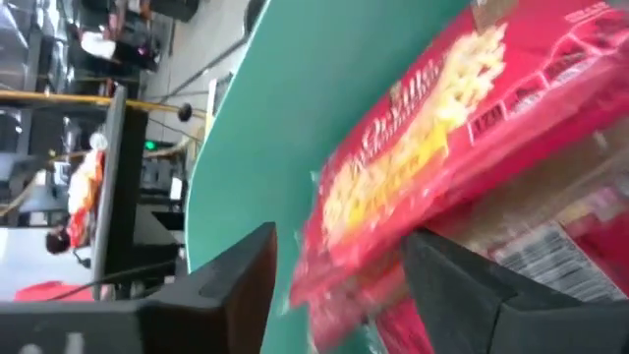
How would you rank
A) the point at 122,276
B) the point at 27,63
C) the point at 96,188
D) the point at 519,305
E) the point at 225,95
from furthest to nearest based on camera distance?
1. the point at 27,63
2. the point at 96,188
3. the point at 122,276
4. the point at 225,95
5. the point at 519,305

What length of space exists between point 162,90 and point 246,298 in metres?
5.535

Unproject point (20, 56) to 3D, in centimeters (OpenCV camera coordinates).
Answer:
(-386.3, -162.1, 420.7)

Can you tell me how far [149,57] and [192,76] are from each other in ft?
5.252

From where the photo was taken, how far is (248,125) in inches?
8.26

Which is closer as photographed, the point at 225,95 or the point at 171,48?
the point at 225,95

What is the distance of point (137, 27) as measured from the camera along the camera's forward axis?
471.5 centimetres

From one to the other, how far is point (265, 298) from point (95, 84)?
5.759m

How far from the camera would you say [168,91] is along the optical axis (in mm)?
4652

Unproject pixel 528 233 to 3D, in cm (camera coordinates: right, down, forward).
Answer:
(8.6, 2.2, 12.6)

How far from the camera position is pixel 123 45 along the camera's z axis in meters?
4.704

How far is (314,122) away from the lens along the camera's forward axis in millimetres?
216

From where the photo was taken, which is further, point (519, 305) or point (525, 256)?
point (525, 256)

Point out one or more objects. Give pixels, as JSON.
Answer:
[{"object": "red popcorn bag", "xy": [432, 148]}]

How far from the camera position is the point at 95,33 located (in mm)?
4516

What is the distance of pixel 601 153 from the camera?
11.0 cm

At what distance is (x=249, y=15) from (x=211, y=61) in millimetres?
3286

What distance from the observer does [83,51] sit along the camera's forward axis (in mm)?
4498
